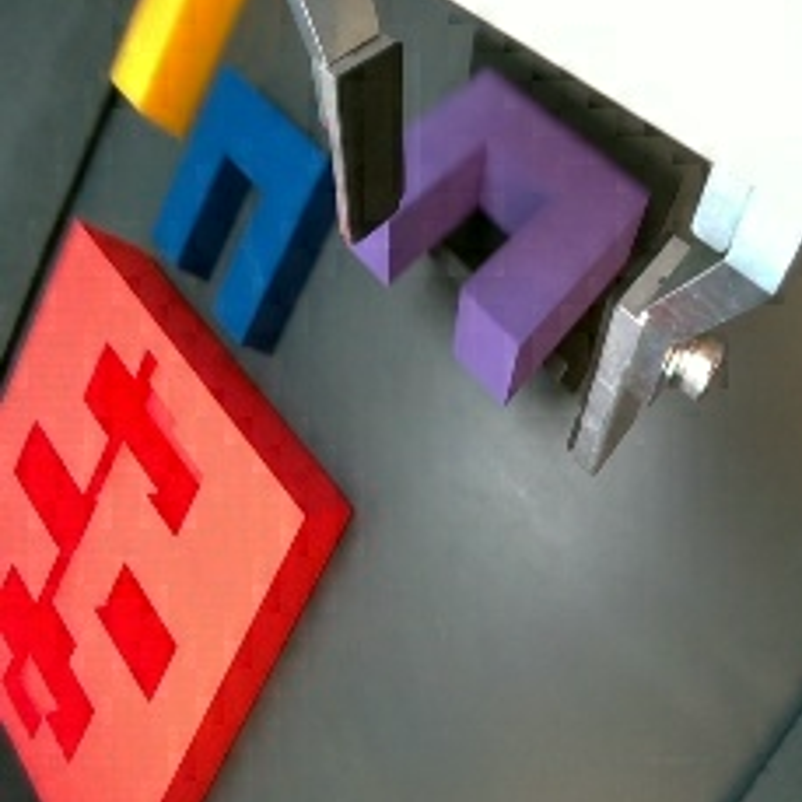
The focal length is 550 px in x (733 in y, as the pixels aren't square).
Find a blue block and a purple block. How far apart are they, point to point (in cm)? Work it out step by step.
Blue block: at (239, 145), depth ≈ 34.2 cm
Purple block: at (572, 218), depth ≈ 23.9 cm
Offset in the image plane ≈ 19.4 cm
Depth offset = 34.2 - 23.9 = 10.3 cm
Straight-line distance = √(offset in the image plane² + depth offset²) = √(19.4² + 10.3²) = 22.0 cm
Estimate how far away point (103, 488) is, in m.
0.35
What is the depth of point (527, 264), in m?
0.22
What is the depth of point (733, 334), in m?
0.26
